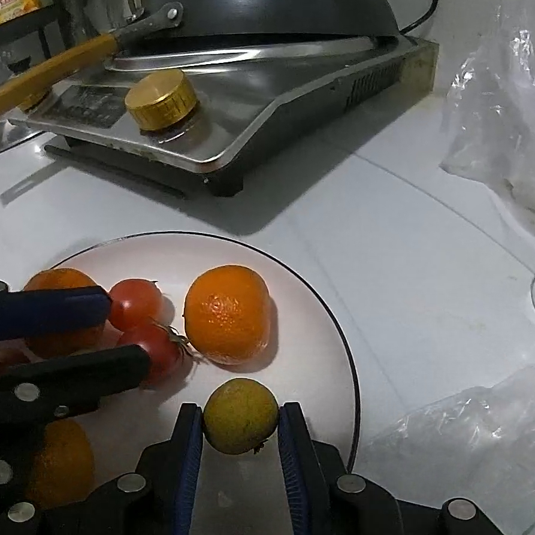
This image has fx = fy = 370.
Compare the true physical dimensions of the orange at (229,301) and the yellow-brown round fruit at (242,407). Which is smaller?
yellow-brown round fruit
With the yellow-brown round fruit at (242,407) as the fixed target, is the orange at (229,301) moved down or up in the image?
down
